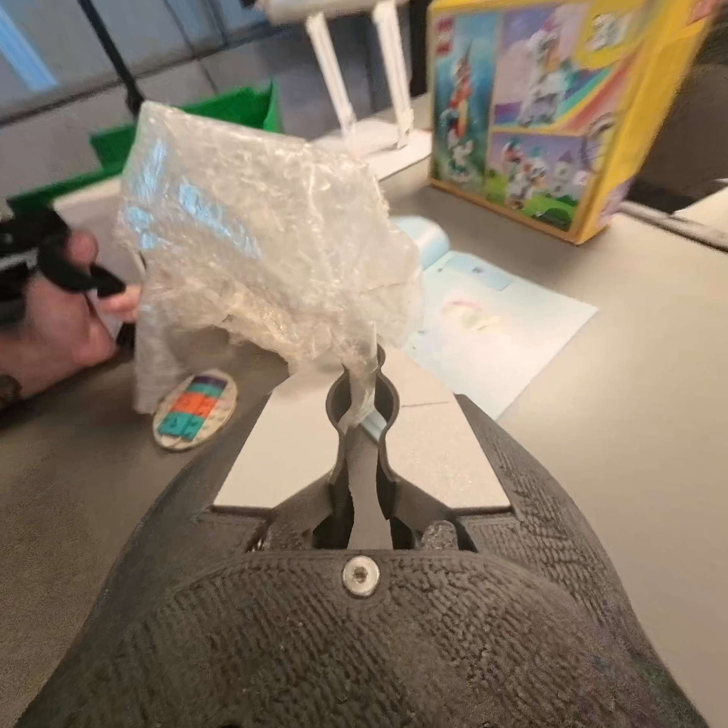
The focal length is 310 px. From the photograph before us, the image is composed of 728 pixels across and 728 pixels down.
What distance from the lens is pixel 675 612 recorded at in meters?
0.119

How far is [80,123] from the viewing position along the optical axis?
187.2cm

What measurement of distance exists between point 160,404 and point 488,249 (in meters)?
0.301

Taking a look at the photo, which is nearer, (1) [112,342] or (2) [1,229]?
(2) [1,229]

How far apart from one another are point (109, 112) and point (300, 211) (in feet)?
9.198

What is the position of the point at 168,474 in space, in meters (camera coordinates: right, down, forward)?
(-0.128, 0.073, 0.200)

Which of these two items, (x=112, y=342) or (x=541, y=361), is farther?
(x=112, y=342)

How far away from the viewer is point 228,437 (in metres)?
0.081

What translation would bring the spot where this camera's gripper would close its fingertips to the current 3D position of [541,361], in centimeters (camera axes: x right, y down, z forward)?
(11.4, 1.2, 4.2)

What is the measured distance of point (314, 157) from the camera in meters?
0.125

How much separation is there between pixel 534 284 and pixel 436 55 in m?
0.229

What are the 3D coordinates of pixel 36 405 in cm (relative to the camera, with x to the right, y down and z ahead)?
(-28.7, 3.6, 26.8)

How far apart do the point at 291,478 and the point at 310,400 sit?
2.8 cm

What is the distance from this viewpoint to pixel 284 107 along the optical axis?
2.208m

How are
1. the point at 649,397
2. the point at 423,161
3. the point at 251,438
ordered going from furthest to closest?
the point at 423,161, the point at 649,397, the point at 251,438

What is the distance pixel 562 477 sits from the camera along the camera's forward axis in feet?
0.507

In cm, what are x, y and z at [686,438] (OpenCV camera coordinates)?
(16.3, 3.8, 15.4)

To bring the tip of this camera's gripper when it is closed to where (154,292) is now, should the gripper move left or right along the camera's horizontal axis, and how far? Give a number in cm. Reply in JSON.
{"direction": "left", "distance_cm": 11.0}

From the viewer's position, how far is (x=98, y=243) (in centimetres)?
20.9

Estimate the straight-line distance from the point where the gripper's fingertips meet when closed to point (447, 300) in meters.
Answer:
0.117

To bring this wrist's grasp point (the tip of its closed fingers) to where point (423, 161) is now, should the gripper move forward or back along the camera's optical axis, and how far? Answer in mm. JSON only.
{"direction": "forward", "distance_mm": 255}

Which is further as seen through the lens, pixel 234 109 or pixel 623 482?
pixel 234 109

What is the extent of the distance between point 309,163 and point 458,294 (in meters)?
0.158

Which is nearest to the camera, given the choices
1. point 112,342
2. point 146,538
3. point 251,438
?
point 146,538

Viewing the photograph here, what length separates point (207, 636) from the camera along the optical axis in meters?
0.044

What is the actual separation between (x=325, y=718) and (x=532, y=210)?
0.330 m

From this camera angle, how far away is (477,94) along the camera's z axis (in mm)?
258
